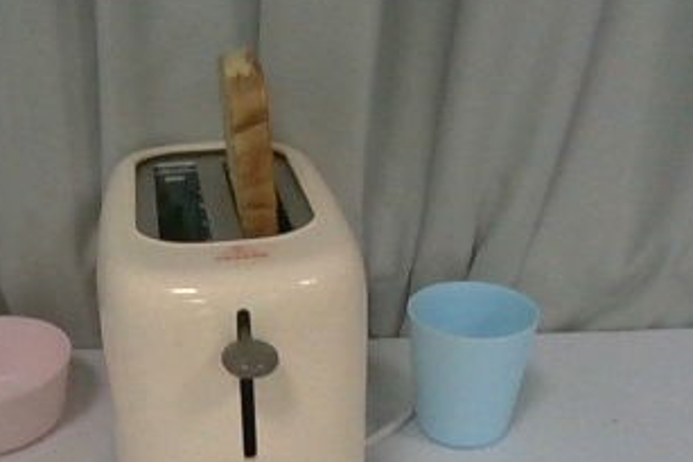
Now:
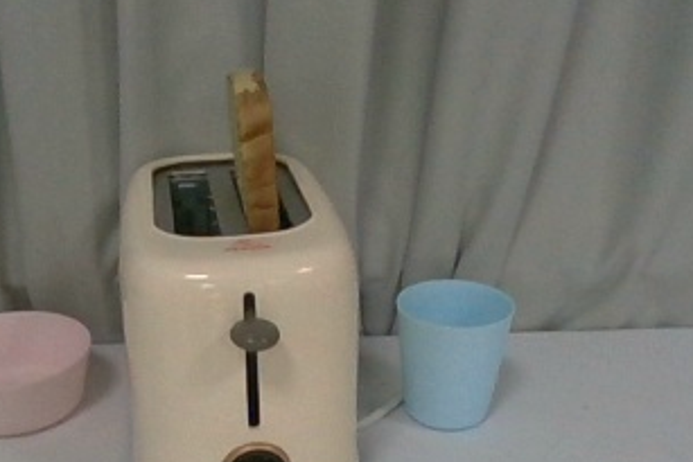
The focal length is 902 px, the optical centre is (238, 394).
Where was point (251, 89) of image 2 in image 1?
[245, 72]
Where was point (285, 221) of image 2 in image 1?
[284, 223]
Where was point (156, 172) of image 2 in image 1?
[141, 164]
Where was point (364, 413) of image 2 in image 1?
[372, 431]
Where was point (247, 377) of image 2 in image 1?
[241, 403]
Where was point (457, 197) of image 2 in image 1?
[473, 188]
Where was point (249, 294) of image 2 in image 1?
[243, 310]
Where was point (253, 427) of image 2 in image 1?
[250, 458]
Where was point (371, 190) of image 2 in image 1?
[378, 182]
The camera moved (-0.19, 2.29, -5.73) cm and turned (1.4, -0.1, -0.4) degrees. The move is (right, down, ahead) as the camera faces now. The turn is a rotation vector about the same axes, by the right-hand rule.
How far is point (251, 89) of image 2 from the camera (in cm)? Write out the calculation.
Match in image 1: (245, 72)
Lens distortion: small
With the camera's turn undone = (245, 72) rotated by (-1.4, 0.1, 0.4) degrees = (249, 97)
Disparity in y = 97 - 89 = 8 px, too small to triangulate
Depth ≈ 51.1 cm
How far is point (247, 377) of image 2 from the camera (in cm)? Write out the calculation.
Match in image 1: (241, 403)
Lens distortion: small
With the camera's turn undone = (241, 403) rotated by (-1.4, 0.1, 0.4) degrees = (242, 425)
Disparity in y = 425 - 377 = 48 px
Pixels from centre = 425 - 394 = 31 px
Depth = (focal length × move down - pixels from centre × move ahead) / disparity = (902 × 2.29 - 31 × (-5.73)) / 48 = (2065.58 - (-177.63)) / 48 = 2243.21 / 48 = 46.7 cm
